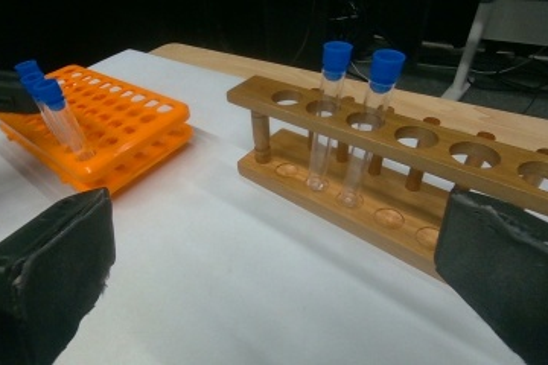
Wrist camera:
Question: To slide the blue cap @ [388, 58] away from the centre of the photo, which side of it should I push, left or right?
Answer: left

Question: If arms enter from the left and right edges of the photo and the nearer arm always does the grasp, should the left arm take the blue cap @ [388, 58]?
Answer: no

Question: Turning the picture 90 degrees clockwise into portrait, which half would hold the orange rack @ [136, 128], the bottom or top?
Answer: top

